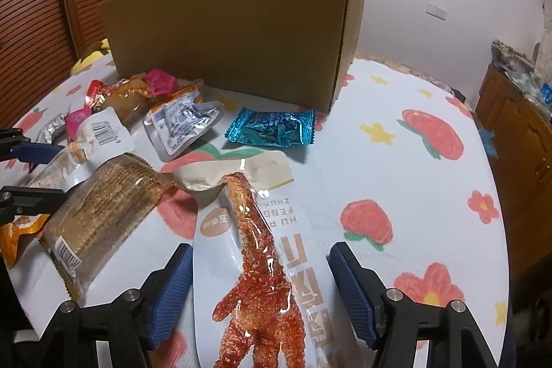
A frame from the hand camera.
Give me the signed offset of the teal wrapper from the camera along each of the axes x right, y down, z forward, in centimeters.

(0.6, -4.2, 16.7)

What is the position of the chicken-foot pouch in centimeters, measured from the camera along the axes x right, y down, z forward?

(0.3, 4.0, 9.8)

